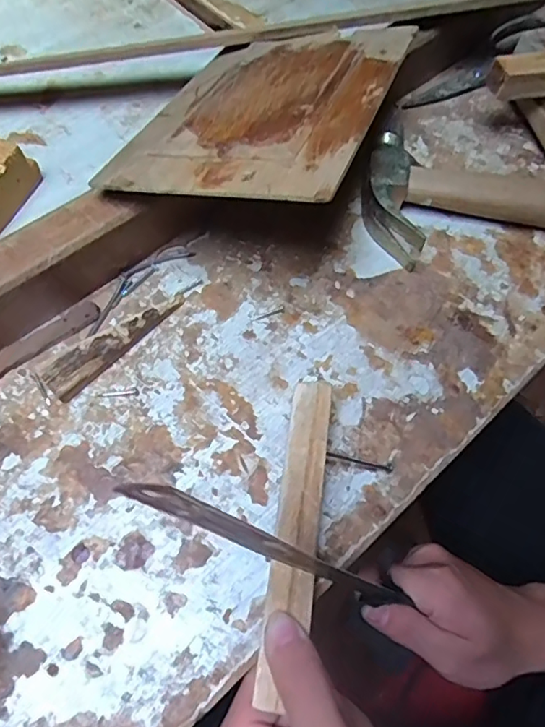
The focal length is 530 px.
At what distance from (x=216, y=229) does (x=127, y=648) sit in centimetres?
26.7

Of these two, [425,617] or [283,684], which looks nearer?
[283,684]

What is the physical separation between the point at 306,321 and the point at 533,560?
0.433m

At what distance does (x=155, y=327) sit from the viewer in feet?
1.135

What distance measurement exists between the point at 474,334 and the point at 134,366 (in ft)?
0.731

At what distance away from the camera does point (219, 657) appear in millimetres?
263

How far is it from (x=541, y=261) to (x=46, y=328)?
345mm

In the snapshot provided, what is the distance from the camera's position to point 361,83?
1.108 ft

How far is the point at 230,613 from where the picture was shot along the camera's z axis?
10.74 inches

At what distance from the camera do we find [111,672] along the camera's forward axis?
25.7 centimetres

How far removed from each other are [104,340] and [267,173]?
0.138m

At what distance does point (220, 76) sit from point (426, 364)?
0.821 feet

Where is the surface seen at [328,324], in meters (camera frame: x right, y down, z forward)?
(0.037, -0.026, 0.353)

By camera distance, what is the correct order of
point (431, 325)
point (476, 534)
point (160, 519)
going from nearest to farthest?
point (160, 519)
point (431, 325)
point (476, 534)

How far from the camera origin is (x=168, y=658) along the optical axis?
0.261 meters

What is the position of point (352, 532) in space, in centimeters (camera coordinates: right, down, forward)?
(4.4, 9.3, 29.3)

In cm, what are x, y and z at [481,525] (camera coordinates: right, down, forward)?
(24.4, 18.9, 61.9)

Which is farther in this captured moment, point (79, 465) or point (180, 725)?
point (79, 465)

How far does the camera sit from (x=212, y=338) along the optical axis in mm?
344

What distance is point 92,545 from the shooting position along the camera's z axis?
0.931 ft

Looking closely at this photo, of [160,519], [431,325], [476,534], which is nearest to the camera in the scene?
[160,519]

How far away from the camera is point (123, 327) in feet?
1.082

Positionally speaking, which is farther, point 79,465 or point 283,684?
point 79,465
